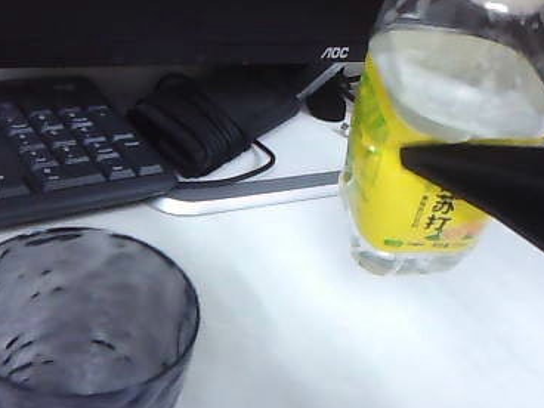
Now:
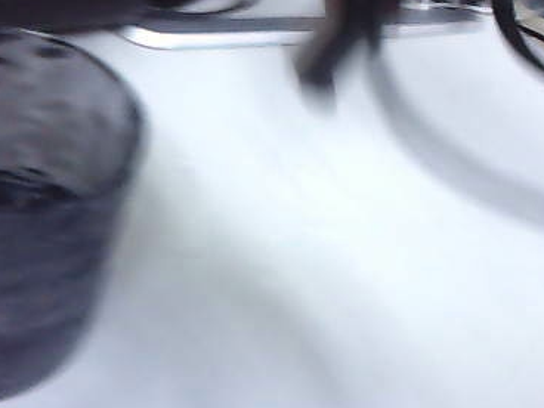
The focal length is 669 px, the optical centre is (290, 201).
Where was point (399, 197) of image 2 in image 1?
[425, 337]
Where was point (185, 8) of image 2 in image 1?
[210, 176]
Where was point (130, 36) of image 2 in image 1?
[162, 206]
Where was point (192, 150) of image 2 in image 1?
[226, 307]
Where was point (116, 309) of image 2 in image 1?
out of view
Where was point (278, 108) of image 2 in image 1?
[301, 260]
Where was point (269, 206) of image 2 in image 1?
[302, 356]
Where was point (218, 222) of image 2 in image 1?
[255, 376]
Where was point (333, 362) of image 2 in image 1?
out of view
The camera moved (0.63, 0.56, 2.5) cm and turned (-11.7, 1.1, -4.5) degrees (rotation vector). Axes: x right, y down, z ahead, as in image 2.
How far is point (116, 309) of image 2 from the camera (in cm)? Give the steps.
Same point in image 1: out of view, so can't triangulate
Depth ≈ 26.0 cm
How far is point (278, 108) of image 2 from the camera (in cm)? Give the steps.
Same point in image 1: (301, 260)
Lens distortion: small
Corrected for the turn = (301, 260) rotated by (11.7, -1.1, 4.5) degrees = (289, 123)
Disparity in y = 123 - 108 = 15 px
Pixels from centre = 123 - 201 = -78 px
Depth = (focal length * move down - pixels from centre * move ahead) / disparity = (669 * 0.56 - (-78) * 2.5) / 15 = (374.64 - (-195)) / 15 = 569.64 / 15 = 38.0 cm
